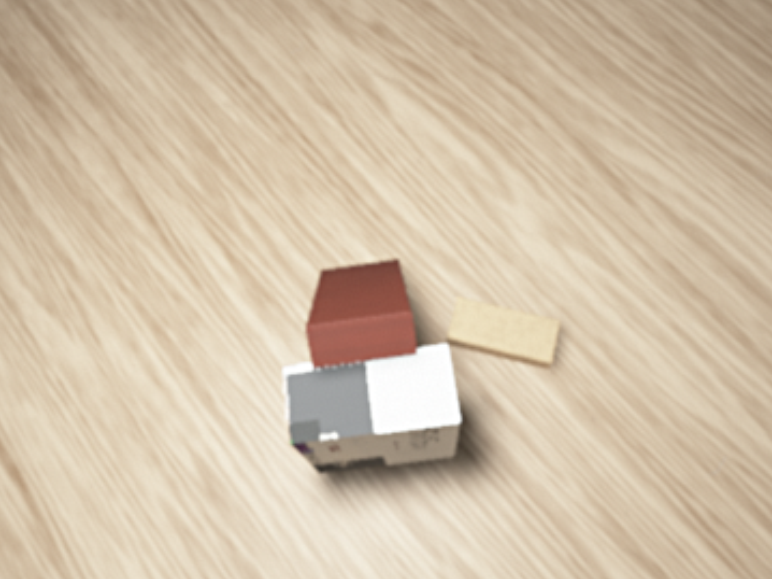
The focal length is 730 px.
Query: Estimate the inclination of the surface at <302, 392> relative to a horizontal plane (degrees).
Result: 0
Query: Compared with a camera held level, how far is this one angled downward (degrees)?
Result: 67
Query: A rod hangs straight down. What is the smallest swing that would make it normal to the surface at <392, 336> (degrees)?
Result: 36
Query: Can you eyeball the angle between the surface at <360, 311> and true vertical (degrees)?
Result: 38
